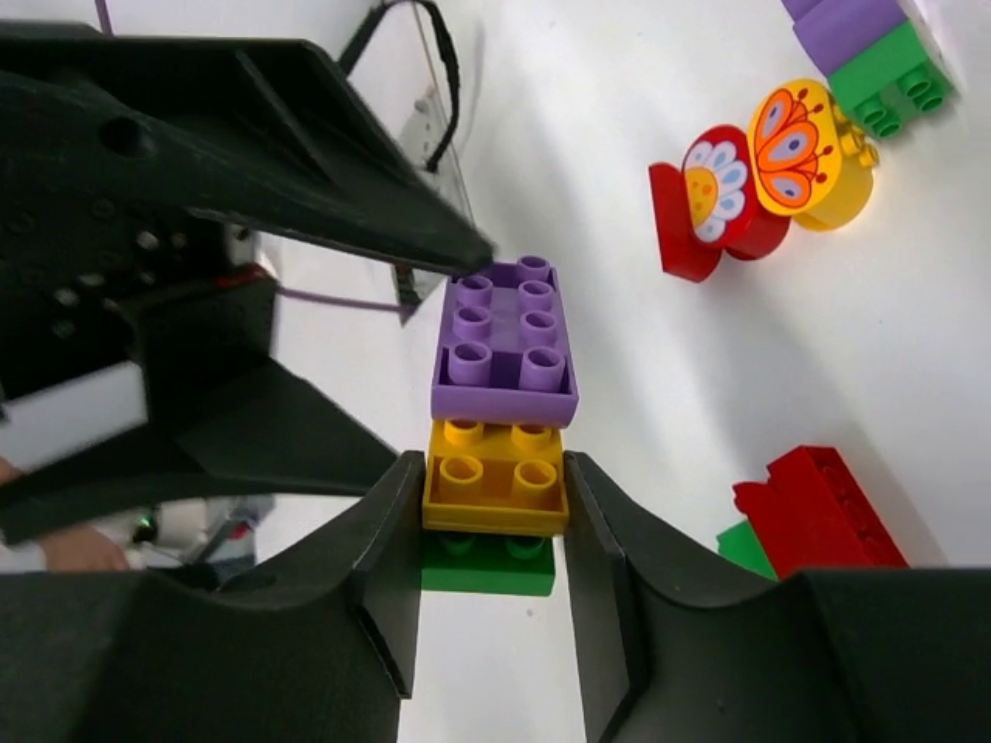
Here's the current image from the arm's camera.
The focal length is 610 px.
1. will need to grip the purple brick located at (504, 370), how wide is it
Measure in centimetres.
3.0
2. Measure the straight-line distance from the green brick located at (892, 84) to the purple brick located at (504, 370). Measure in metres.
0.203
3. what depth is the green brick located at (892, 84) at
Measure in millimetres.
227
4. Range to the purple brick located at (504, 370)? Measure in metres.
0.139
